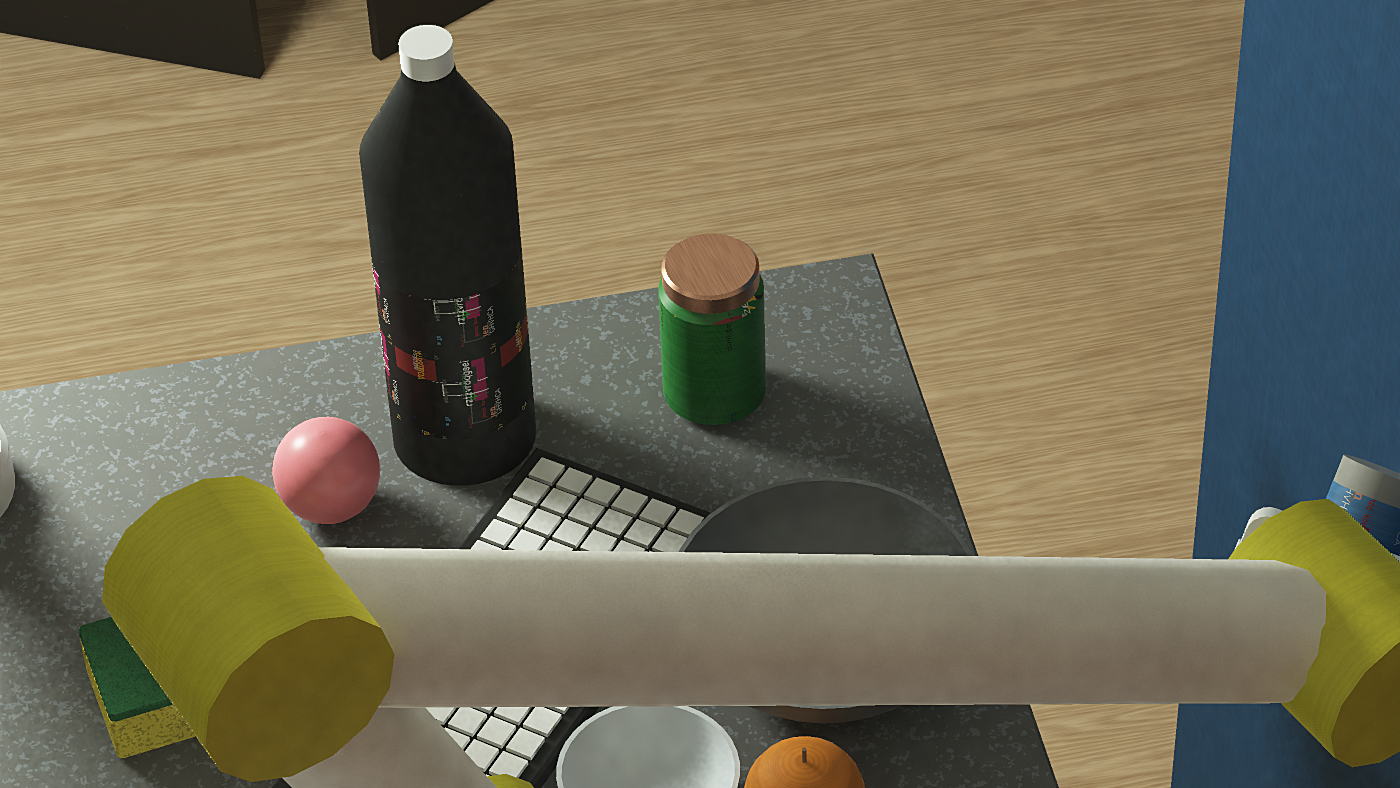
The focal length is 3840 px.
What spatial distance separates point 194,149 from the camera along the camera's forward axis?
3769 millimetres

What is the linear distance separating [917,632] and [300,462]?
2.091 ft

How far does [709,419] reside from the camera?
2.345m

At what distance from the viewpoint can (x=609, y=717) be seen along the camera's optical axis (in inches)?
84.84

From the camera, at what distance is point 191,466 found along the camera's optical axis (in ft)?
7.687

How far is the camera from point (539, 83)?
12.552 ft

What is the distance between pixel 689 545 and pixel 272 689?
655 mm

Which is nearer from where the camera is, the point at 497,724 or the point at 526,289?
the point at 497,724

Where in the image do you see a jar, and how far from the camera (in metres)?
(712, 329), 2.291 metres

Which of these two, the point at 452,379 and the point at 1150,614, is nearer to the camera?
the point at 1150,614

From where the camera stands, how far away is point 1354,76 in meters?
2.195

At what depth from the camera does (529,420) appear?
2329mm

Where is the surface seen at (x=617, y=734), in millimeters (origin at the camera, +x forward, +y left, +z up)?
(2161, 46, -191)

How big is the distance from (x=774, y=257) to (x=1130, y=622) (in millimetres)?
1885

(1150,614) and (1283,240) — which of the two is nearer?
(1150,614)

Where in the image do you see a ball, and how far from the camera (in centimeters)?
[326, 470], 226.1 centimeters

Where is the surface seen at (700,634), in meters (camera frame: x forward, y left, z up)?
(1.680, 0.000, -0.105)

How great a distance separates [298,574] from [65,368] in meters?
2.006

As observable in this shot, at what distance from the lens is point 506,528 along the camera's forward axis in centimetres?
227.6
